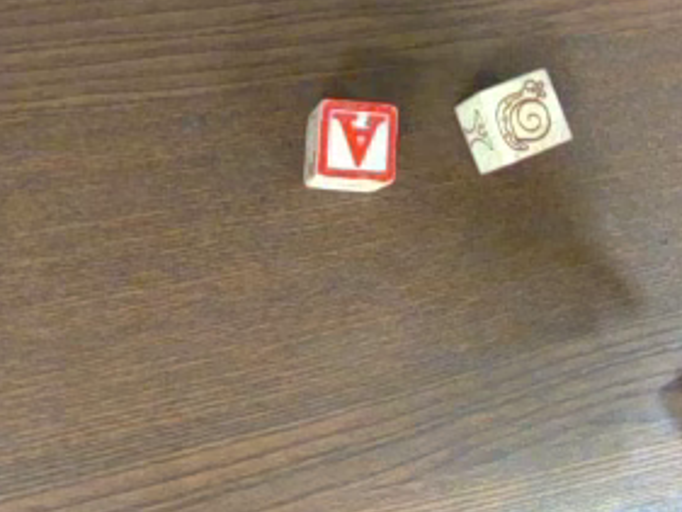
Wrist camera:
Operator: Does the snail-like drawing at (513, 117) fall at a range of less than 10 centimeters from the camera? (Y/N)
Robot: N
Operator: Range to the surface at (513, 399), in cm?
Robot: It's 33 centimeters away.
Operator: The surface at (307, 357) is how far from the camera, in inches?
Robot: It's 12 inches away.
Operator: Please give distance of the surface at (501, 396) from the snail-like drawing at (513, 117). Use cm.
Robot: Somewhere around 12 centimeters.
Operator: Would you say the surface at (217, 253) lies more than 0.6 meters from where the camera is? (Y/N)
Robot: N
